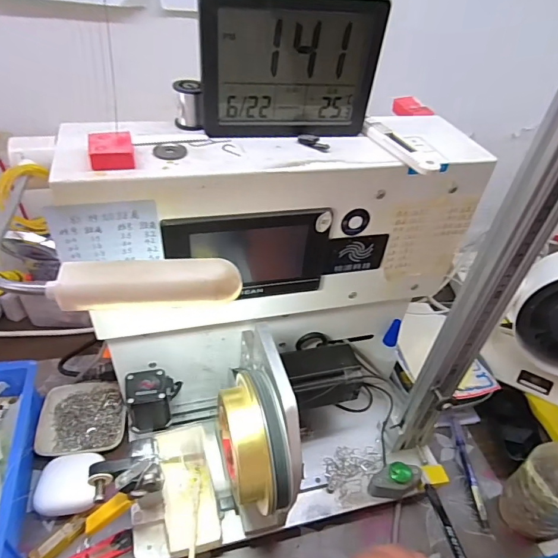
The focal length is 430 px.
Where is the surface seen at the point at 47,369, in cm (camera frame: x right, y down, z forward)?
(-32.7, 12.9, 59.5)

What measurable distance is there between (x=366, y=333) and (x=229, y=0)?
0.38 meters

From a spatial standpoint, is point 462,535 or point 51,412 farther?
point 51,412

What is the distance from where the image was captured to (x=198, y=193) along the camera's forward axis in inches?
12.54

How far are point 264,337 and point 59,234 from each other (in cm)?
17.9

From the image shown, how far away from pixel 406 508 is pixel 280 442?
0.25 metres

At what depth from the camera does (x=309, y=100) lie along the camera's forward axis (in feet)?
1.18

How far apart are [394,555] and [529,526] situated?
6.33 inches

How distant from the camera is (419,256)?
1.393 feet

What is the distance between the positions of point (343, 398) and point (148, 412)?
224mm

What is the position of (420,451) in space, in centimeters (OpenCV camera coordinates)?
(17.2, 21.1, 50.6)

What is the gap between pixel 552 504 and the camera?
0.40 m

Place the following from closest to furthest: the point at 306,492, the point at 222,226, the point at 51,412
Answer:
1. the point at 222,226
2. the point at 306,492
3. the point at 51,412

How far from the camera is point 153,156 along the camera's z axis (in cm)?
32.5

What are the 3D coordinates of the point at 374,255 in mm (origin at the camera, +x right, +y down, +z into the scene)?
(88, -20, 403)

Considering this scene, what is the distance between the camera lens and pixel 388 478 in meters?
0.45

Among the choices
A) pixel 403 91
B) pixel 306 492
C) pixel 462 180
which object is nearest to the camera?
pixel 462 180

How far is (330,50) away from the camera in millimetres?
337

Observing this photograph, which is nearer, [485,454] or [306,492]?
[306,492]

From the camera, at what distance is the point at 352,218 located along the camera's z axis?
374 mm

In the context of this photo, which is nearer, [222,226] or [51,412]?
[222,226]

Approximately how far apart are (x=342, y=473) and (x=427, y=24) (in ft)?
1.82

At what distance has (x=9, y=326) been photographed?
26.39 inches
